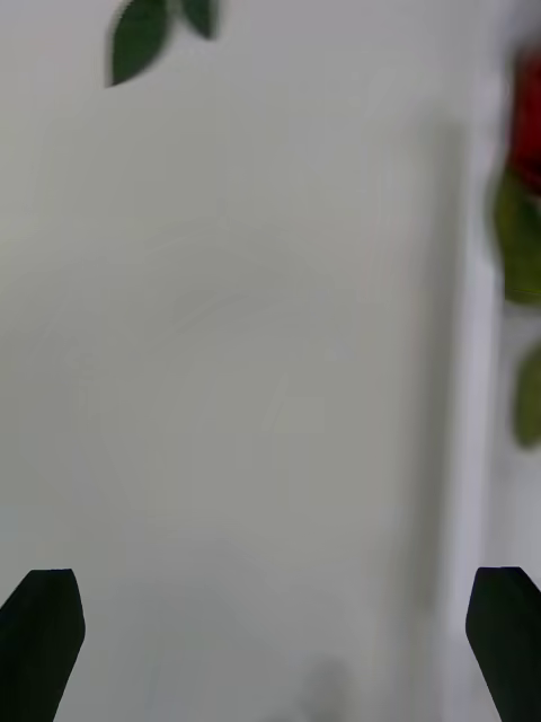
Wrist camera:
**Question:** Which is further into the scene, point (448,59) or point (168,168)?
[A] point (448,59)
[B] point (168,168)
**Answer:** [B] point (168,168)

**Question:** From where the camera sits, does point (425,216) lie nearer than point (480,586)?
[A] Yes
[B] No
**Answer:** [B] No

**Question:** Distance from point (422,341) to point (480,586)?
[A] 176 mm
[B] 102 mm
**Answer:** [A] 176 mm

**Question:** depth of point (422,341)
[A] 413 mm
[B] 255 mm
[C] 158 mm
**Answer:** [B] 255 mm

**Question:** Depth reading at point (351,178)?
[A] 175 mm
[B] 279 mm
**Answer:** [B] 279 mm

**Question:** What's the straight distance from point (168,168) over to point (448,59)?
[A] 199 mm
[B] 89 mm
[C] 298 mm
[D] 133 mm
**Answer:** [A] 199 mm

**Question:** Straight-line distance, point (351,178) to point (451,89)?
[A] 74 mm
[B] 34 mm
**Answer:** [A] 74 mm

